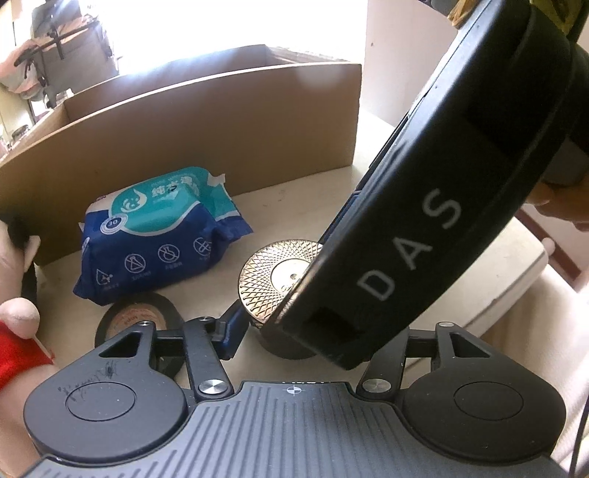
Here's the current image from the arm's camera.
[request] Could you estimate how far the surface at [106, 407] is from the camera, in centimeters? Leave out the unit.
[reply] 4.5
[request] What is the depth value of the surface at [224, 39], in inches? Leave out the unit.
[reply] 66.5
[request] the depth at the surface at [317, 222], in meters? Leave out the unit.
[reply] 0.214
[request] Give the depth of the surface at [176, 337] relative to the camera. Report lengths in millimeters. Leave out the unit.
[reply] 94
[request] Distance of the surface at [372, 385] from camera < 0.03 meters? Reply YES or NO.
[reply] NO
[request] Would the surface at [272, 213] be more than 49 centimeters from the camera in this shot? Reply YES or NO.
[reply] NO
